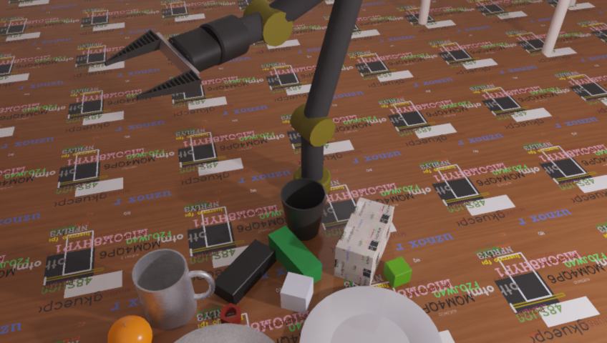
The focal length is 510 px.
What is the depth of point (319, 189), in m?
0.949
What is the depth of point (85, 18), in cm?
167.8
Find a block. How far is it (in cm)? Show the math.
Position in the image: (294, 254)
Endpoints: (272, 233), (317, 280)
Span in the image = sqrt((317 - 272)^2 + (280 - 233)^2) = 65 px
Real span: about 11.7 cm
Distance from the camera = focal length * real span / span in the image = 510 * 11.7 / 65 = 91.8 cm
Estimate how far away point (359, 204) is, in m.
0.925
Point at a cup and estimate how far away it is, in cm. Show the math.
Position in the image: (303, 199)
Endpoints: (283, 209), (323, 209)
Span in the image = 323 - 283 = 40 px
Real span: about 7.0 cm
Distance from the camera = focal length * real span / span in the image = 510 * 7.0 / 40 = 89.2 cm
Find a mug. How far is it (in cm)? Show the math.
Position in the image: (174, 299)
Endpoints: (136, 263), (195, 311)
Span in the image = sqrt((195 - 136)^2 + (311 - 263)^2) = 76 px
Real span: about 12.5 cm
Distance from the camera = focal length * real span / span in the image = 510 * 12.5 / 76 = 83.9 cm
